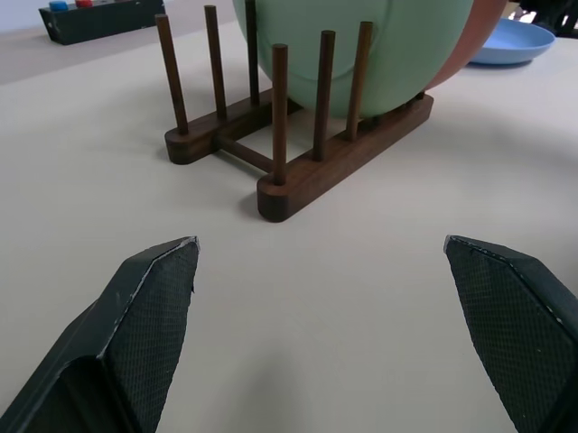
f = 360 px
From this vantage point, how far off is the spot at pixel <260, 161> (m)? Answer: Around 0.251 m.
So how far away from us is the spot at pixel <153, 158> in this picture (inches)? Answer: Around 11.0 in.
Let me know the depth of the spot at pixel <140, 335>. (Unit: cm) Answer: Around 6.6 cm.
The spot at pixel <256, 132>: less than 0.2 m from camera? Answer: No.
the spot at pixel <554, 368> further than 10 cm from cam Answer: No.
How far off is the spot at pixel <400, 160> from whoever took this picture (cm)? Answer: Around 28.9 cm.
